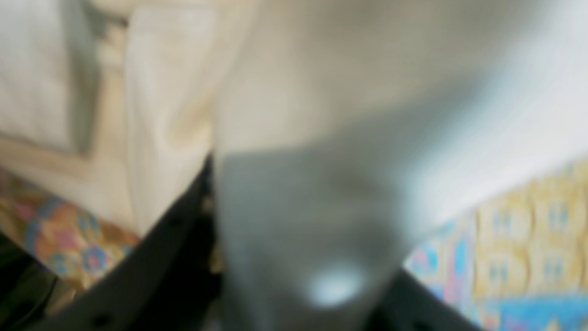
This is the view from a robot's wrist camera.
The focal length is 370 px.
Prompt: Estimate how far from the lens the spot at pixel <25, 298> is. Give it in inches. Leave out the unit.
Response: 35.9

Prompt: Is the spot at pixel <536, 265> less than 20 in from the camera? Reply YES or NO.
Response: YES

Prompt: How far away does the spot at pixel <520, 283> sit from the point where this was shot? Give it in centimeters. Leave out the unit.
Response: 20.9

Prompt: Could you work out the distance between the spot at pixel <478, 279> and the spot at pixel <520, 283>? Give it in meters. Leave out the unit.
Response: 0.022

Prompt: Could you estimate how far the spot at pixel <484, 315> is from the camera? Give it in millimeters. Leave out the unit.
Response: 212

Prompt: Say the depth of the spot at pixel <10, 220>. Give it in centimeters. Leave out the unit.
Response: 19.9

